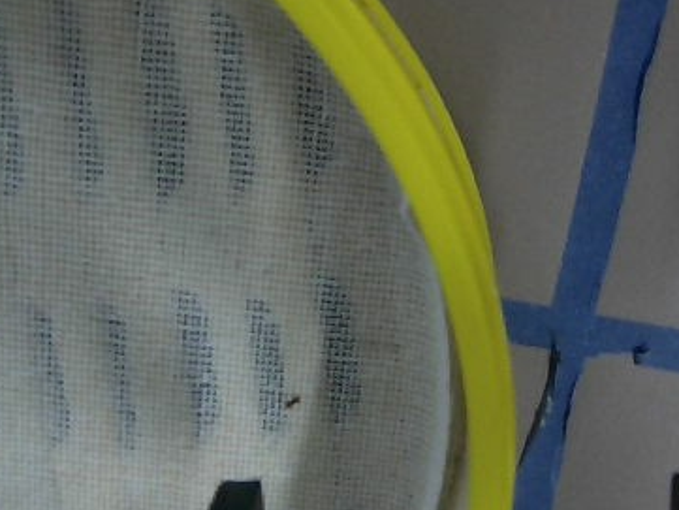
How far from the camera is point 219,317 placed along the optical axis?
0.164 m

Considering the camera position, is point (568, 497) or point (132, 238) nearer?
point (132, 238)

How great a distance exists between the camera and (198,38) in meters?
0.149

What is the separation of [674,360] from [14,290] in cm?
13.5

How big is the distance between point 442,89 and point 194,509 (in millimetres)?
96

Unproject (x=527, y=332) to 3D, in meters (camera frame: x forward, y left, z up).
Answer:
(0.187, -0.041, -0.017)

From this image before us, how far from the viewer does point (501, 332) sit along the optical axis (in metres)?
0.126

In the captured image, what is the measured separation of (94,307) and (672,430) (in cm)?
12.5

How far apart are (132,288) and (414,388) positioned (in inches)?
2.16

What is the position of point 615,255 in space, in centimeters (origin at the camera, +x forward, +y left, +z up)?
(18.1, -5.8, 0.0)

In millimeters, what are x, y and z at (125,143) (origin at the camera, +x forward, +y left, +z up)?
(156, 38, 20)

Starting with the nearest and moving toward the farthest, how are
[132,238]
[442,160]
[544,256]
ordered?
[442,160]
[132,238]
[544,256]

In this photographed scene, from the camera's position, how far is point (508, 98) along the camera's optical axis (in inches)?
6.78

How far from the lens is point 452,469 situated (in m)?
0.158

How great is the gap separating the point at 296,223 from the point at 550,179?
0.056m

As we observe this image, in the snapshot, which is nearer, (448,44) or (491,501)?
(491,501)

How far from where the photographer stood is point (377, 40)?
0.115 meters

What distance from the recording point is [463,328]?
4.92 inches

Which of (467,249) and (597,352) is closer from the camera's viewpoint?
(467,249)

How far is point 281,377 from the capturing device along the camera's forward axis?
0.167 m

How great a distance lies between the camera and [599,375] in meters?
0.189

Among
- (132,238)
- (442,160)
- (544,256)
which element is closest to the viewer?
(442,160)

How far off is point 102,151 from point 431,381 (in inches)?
2.82
